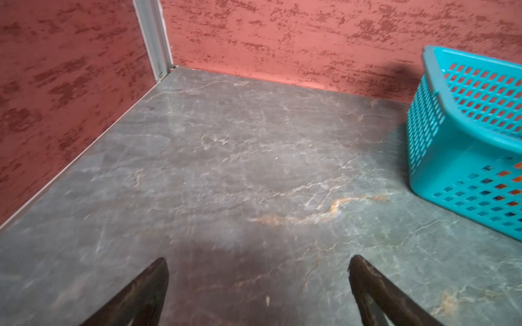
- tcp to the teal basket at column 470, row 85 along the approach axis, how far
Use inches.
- Roughly 9.9 in.
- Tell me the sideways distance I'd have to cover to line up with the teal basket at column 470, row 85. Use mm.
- Should be 342 mm right.
